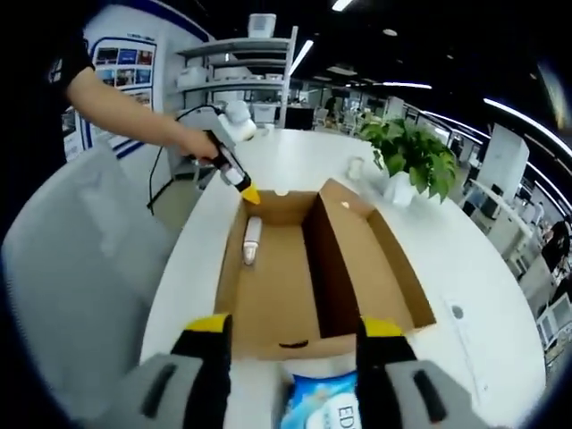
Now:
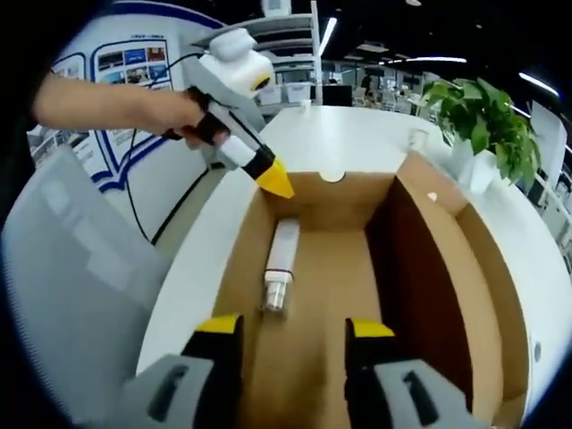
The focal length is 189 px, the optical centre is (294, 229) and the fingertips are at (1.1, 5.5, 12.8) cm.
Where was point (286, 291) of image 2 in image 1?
[255, 253]
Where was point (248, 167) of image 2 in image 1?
[237, 185]
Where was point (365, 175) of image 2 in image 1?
[300, 193]
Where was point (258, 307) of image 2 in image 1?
[240, 261]
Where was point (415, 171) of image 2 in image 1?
[331, 190]
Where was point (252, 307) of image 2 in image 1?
[237, 262]
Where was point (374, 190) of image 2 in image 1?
[306, 202]
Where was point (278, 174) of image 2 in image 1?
[252, 190]
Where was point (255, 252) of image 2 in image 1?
[239, 233]
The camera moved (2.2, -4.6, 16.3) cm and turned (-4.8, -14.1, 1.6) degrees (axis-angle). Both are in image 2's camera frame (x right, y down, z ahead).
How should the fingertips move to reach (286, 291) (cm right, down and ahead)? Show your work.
Match in image 1: (255, 253)
Lens distortion: small
Corrected for the turn = (255, 253) rotated by (4.8, 14.1, -1.6) degrees = (303, 237)
Shift in y = 237 - 291 = -54 px
Pixels from centre = 237 - 229 = 8 px
Depth = (focal length * move down - pixels from centre * move ahead) / shift = (189 * (-4.6) - 8 * 16.3) / (-54) = (-869.4 - 130.4) / (-54) = -999.8 / (-54) = 18.5 cm
Right of the camera ~ -0.8 cm
Down from the camera ~ 6.3 cm
Offset = (right, down, depth) - fingertips = (-0.8, 6.3, 18.5) - (1.1, 5.5, 12.8) = (-1.9, 0.8, 5.7) cm
Between the fingers? no
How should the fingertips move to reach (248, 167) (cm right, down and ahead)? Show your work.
Match in image 1: (237, 185)
Lens distortion: small
Corrected for the turn = (237, 185) rotated by (4.8, 14.1, -1.6) degrees = (283, 171)
Shift in x = 283 - 248 = 35 px
Pixels from centre = 283 - 294 = -11 px
Depth = (focal length * move right - pixels from centre * move ahead) / shift = (189 * 2.2 - (-11) * 16.3) / 35 = (415.8 - (-179.3)) / 35 = 595.1 / 35 = 17.0 cm
Right of the camera ~ -4.4 cm
Down from the camera ~ -6.0 cm
Offset = (right, down, depth) - fingertips = (-4.4, -6.0, 17.0) - (1.1, 5.5, 12.8) = (-5.5, -11.5, 4.2) cm
Between the fingers? no
